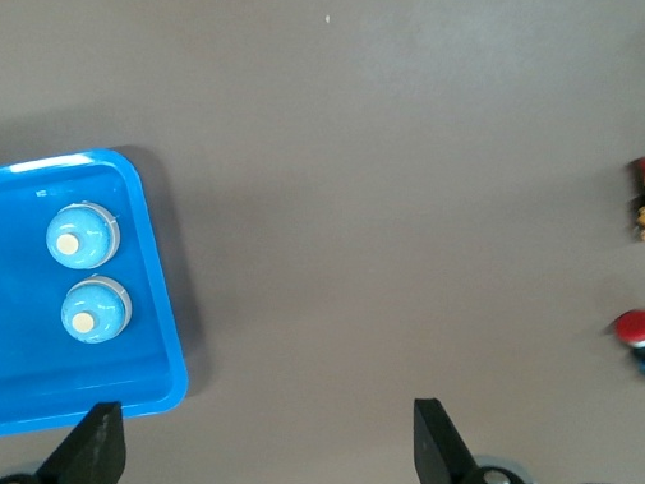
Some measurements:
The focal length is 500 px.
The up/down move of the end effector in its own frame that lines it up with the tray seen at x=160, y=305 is 4.7 cm down.
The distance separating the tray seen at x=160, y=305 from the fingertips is 32.5 cm.
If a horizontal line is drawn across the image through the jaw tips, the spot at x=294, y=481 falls below it.
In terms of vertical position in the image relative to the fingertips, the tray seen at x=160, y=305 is further up.
